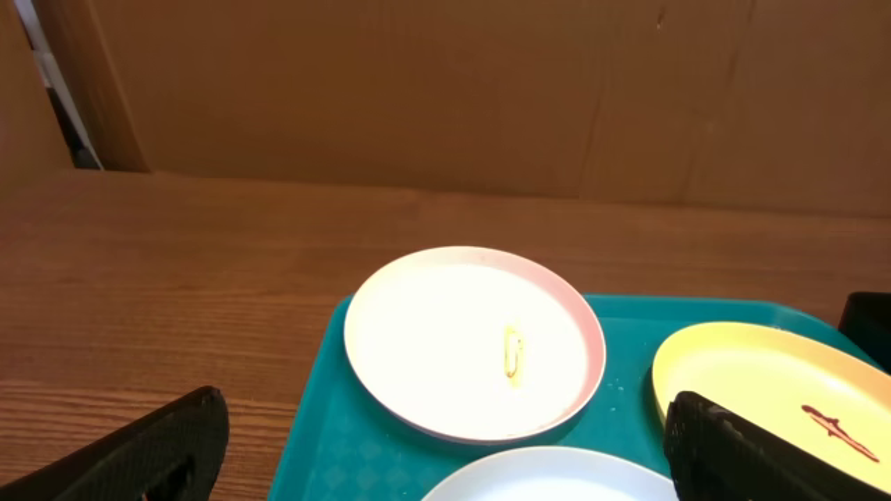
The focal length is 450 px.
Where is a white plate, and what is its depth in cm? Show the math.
Pixel: (474, 341)
Edges: (345, 345), (604, 345)
Size in the image = 604 - 345 = 259 px
True size ≈ 18.2 cm
Distance = focal length × true size / size in the image = 450 × 18.2 / 259 = 31.6 cm
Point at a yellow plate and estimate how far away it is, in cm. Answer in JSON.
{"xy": [780, 383], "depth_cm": 32.5}
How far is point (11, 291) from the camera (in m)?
0.381
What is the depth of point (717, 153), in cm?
57.3
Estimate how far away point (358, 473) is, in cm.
25.2
